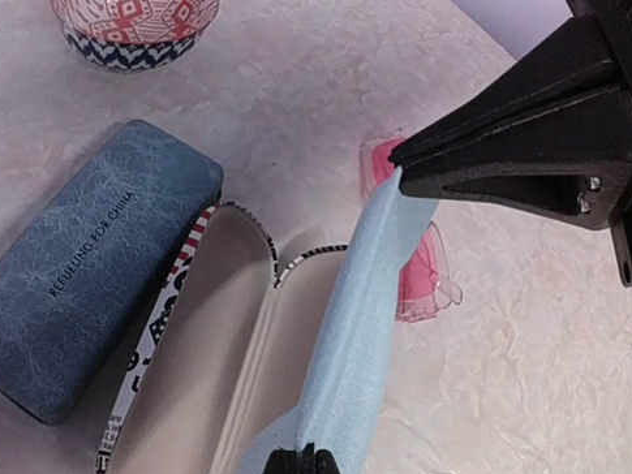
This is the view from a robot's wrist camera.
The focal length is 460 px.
| closer one (the open patterned case near (202, 370), the point at (347, 137)) | The open patterned case near (202, 370) |
| camera depth of the point at (213, 447) | 20.5 centimeters |
| distance between the point at (515, 281) and the point at (213, 447) | 25.7 centimeters |
| distance from camera to the light-blue cloth near (366, 305) | 12.7 centimeters |
| range the light-blue cloth near (366, 305) to the open patterned case near (202, 370) | 13.0 centimeters |
